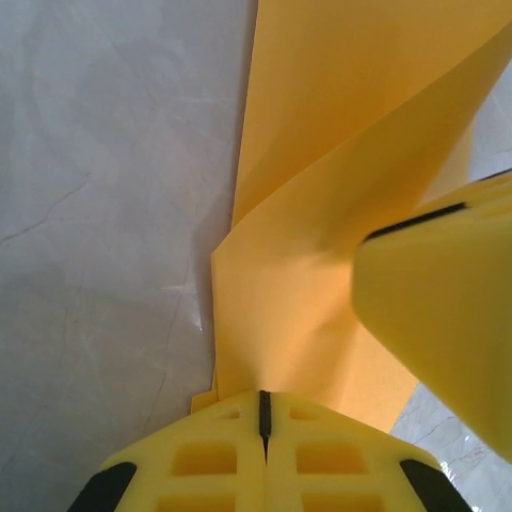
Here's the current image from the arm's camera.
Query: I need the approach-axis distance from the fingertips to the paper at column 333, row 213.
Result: ~2.1 cm
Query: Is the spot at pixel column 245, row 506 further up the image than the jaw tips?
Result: no
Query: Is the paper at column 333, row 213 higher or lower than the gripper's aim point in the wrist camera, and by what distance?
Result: up: 4.0 cm
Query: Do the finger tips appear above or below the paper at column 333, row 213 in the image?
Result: below
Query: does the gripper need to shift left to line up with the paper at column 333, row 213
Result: no
